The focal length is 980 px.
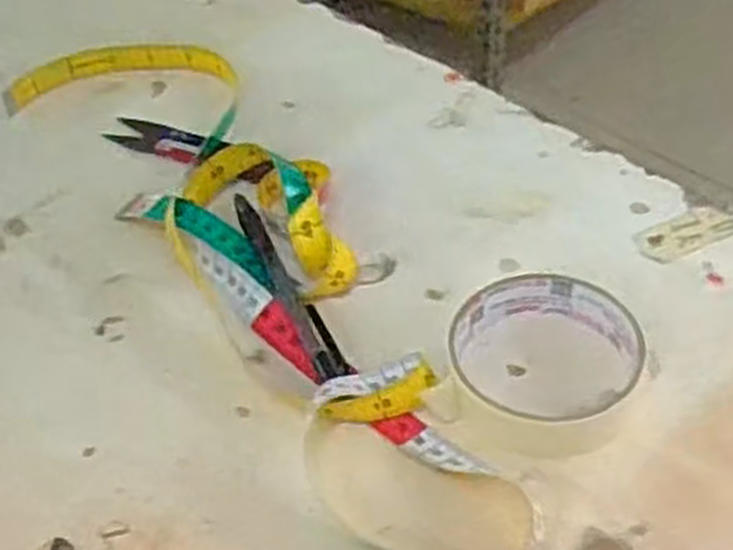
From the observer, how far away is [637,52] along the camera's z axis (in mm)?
2037

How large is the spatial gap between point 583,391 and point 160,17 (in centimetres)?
40.2

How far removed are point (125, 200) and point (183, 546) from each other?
0.21 meters

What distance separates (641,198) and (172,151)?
26.0 cm

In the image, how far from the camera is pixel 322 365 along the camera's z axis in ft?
1.41

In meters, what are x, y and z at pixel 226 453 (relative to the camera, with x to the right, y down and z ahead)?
(-0.060, 0.076, 0.417)

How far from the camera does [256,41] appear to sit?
2.061ft

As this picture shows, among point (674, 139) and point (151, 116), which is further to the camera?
point (674, 139)

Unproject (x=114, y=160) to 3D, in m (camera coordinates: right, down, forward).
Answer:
(-0.144, -0.066, 0.558)

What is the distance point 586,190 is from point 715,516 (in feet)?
0.63

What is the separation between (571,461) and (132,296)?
0.735ft

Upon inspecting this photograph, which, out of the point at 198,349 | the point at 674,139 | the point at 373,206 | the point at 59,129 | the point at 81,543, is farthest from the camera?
the point at 674,139

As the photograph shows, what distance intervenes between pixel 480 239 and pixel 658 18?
1713mm

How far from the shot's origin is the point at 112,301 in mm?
479

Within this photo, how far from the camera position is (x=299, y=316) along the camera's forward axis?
0.45 metres

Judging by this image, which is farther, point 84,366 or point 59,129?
point 59,129

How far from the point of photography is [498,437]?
1.335ft

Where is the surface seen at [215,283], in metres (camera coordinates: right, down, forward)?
(-0.073, 0.004, 0.474)

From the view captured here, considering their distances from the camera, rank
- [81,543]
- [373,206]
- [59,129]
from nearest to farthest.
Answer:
[81,543] < [373,206] < [59,129]

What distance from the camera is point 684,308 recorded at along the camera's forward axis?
45.4cm

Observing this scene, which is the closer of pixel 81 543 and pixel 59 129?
pixel 81 543

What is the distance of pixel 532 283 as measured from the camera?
0.45 m

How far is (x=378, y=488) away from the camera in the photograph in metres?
0.40
